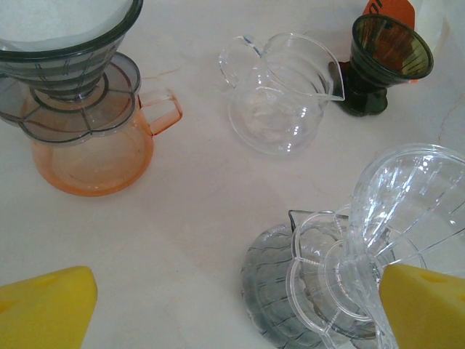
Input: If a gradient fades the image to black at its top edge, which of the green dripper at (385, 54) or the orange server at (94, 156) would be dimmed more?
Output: the green dripper
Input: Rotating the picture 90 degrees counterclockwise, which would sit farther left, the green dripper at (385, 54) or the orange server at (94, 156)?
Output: the green dripper
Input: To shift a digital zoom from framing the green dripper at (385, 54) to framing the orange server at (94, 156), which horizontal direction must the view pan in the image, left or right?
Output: left
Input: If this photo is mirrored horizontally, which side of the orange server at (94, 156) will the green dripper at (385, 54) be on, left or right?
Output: left
